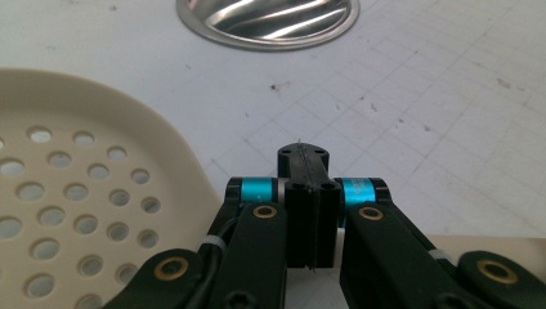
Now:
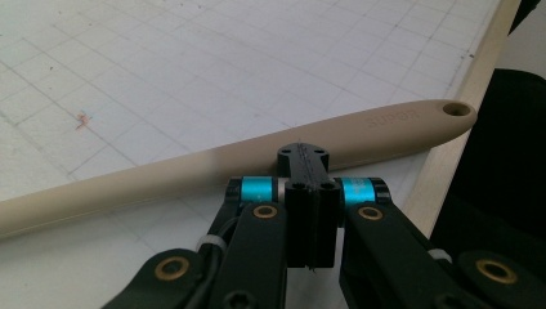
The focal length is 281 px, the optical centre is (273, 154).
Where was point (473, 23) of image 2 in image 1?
out of view
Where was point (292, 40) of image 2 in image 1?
out of view
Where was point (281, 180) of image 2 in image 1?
on the gripper
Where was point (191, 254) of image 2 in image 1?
on the gripper
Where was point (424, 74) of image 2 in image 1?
out of view
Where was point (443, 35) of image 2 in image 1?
out of view
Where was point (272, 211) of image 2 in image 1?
on the gripper
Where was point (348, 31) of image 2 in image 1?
out of view
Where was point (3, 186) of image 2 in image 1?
out of view
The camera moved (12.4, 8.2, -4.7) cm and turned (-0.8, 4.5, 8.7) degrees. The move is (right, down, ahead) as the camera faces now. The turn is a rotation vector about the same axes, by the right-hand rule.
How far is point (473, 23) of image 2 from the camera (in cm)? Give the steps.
Match in image 1: out of view, so can't triangulate
Estimated depth ~ 19.4 cm
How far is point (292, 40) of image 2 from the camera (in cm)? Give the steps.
Match in image 1: out of view, so can't triangulate
Estimated depth ~ 18.0 cm
